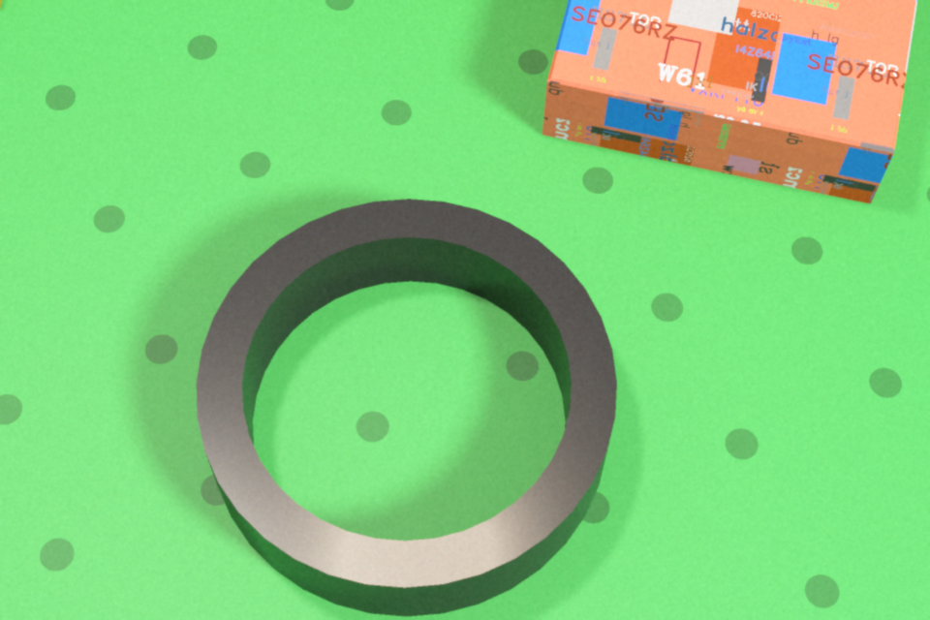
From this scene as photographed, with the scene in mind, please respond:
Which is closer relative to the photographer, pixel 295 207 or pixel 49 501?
pixel 49 501

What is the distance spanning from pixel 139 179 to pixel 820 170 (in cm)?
17.5

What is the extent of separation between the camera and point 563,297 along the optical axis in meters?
0.40

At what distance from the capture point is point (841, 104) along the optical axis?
0.42 m

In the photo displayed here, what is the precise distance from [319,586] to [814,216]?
0.16 metres

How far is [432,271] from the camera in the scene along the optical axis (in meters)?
0.43

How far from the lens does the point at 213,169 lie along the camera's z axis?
0.45 metres

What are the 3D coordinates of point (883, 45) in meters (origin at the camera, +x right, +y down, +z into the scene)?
(0.106, -0.067, 0.431)

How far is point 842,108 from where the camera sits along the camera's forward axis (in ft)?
1.39

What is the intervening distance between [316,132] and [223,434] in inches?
3.90

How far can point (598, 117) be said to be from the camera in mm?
436

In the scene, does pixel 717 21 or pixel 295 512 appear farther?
pixel 717 21

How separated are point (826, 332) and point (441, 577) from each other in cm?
12.1

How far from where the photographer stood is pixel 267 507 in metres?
0.38

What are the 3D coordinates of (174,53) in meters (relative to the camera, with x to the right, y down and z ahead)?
(-0.078, -0.069, 0.461)

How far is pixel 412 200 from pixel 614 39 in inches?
2.67

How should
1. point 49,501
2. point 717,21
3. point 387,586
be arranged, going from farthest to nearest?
point 717,21, point 49,501, point 387,586

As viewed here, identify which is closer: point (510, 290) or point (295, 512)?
point (295, 512)

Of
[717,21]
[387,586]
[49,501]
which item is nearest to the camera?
[387,586]

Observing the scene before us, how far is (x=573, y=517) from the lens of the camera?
38.9 centimetres

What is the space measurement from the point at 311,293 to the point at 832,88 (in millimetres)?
139

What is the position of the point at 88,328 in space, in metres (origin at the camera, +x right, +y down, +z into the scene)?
(-0.094, 0.005, 0.425)

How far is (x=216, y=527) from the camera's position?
1.324 feet
